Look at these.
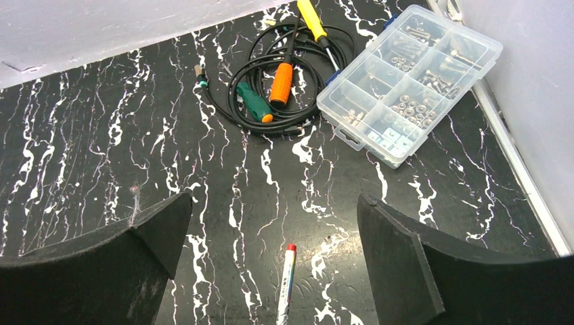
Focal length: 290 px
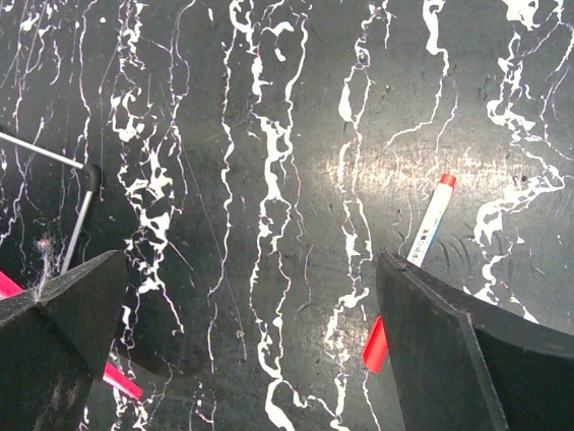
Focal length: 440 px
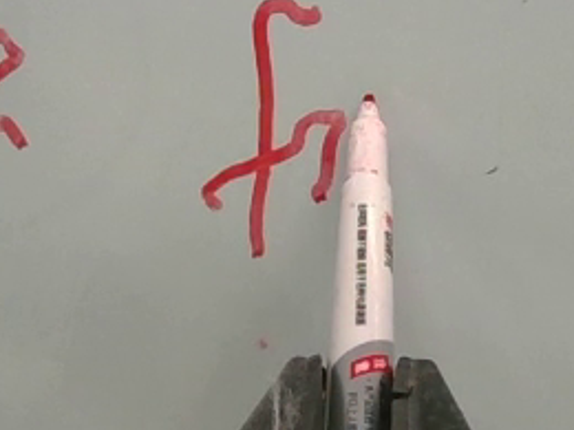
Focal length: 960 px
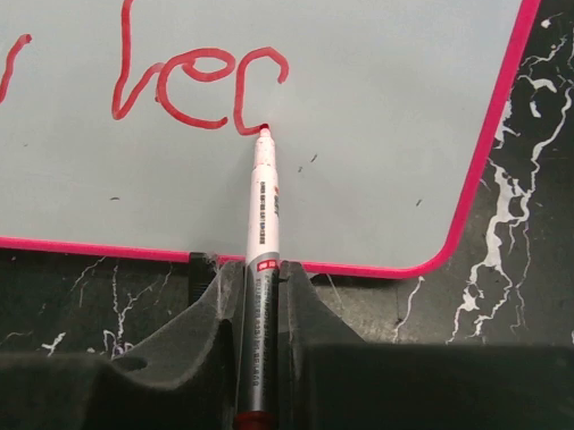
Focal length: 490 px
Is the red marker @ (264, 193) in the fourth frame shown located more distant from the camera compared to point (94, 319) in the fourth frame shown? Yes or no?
no

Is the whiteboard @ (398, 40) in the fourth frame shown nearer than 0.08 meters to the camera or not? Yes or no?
no

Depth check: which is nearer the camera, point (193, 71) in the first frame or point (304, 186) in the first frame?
point (304, 186) in the first frame

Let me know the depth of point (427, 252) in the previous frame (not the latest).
around 0.217 meters

